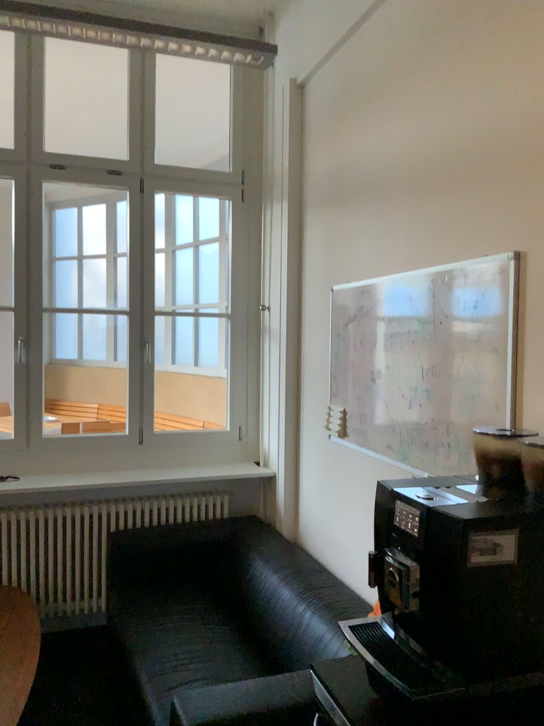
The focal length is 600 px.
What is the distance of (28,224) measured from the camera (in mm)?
3348

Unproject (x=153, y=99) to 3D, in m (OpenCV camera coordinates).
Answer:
(-0.70, -1.52, 3.58)

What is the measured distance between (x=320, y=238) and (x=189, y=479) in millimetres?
1548

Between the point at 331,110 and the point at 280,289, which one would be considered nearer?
the point at 331,110

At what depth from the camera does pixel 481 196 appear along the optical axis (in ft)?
5.72

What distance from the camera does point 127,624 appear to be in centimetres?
262

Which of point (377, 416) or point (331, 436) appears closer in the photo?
point (377, 416)

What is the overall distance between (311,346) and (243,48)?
1.37m

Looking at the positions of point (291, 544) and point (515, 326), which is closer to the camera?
point (515, 326)

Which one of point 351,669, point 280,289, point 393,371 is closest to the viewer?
point 351,669

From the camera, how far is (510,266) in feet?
5.34

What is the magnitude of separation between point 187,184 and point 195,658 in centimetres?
260

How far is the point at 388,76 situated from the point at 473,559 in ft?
5.95

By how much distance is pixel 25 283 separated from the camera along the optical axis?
11.0ft

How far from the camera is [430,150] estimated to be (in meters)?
2.00

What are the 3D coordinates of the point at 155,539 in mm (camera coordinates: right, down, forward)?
(-614, 981, 3219)

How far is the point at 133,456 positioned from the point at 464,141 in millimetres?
2521

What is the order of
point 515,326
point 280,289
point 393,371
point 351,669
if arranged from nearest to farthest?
point 515,326 → point 351,669 → point 393,371 → point 280,289

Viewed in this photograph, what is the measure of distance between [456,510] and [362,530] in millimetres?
1286

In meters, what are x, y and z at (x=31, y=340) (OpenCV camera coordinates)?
(-1.34, -0.08, 3.37)

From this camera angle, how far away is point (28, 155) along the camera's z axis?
329cm

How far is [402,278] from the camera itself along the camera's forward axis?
214cm

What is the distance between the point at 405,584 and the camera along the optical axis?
4.23ft
